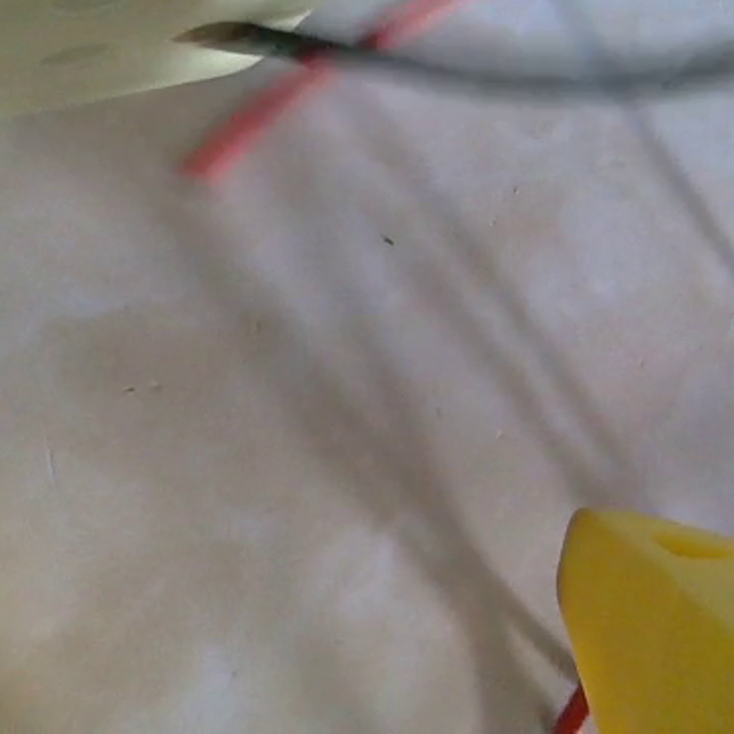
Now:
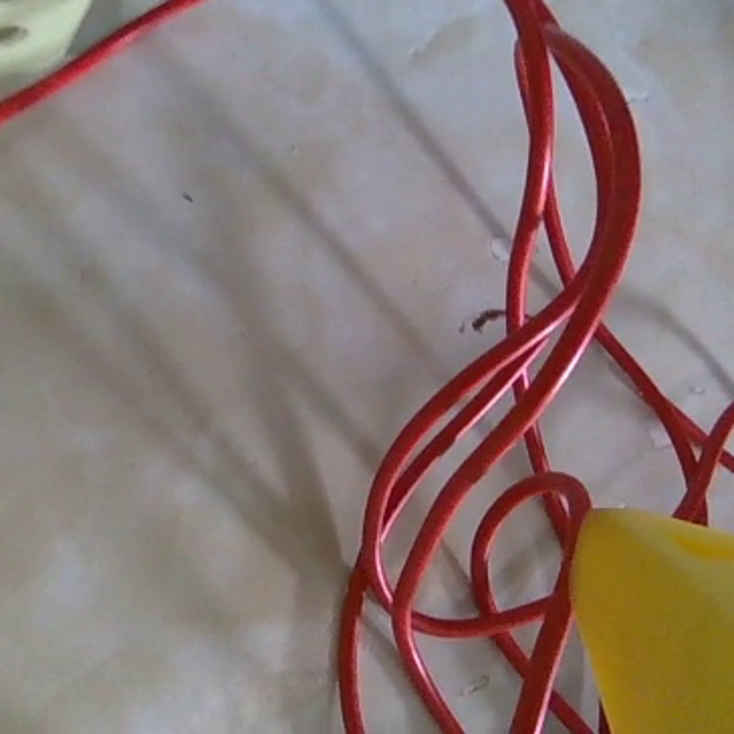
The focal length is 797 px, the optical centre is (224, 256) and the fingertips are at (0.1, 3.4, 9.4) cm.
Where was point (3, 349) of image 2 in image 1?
[157, 410]
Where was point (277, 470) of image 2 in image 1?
[468, 587]
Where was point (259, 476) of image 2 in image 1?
[446, 593]
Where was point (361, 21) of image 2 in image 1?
[607, 37]
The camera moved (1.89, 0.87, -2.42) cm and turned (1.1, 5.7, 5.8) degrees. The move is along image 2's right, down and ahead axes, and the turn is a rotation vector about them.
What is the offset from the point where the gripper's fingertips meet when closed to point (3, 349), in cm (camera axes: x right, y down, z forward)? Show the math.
Same point in image 1: (157, 410)
Lens distortion: small
Without the rotation = (157, 410) rotated by (-1.1, -5.7, -5.8) degrees = (93, 438)
Shift in x = 93 − 3 = 90 px
Pixels from centre = 93 − 224 = -131 px
Depth = (focal length × move right − pixels from centre × move ahead) / shift = (797 × 1.89 − (-131) × (-2.42)) / 90 = (1506.33 − 317.02) / 90 = 1189.31 / 90 = 13.2 cm
Right of the camera = (x − centre x) × depth / focal length = (3 − 224) × 13.2 / 797 = -3.7 cm
Down from the camera = (y − centre y) × depth / focal length = (349 − 256) × 13.2 / 797 = 1.5 cm
Offset = (right, down, depth) − fingertips = (-3.7, 1.5, 13.2) − (0.1, 3.4, 9.4) = (-3.8, -1.9, 3.8) cm
Between the fingers? no
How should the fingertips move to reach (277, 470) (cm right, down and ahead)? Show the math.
Same point in image 1: (468, 587)
Lens distortion: small
Without the rotation = (468, 587) rotated by (-1.1, -5.7, -5.8) degrees = (417, 574)
Shift in x = 417 − 277 = 140 px
Pixels from centre = 417 − 224 = 193 px
Depth = (focal length × move right − pixels from centre × move ahead) / shift = (797 × 1.89 − 193 × (-2.42)) / 140 = (1506.33 − (-467.06)) / 140 = 1973.39 / 140 = 14.1 cm
Right of the camera = (x − centre x) × depth / focal length = (277 − 224) × 14.1 / 797 = 0.9 cm
Down from the camera = (y − centre y) × depth / focal length = (470 − 256) × 14.1 / 797 = 3.8 cm
Offset = (right, down, depth) − fingertips = (0.9, 3.8, 14.1) − (0.1, 3.4, 9.4) = (0.8, 0.4, 4.7) cm
Between the fingers? no
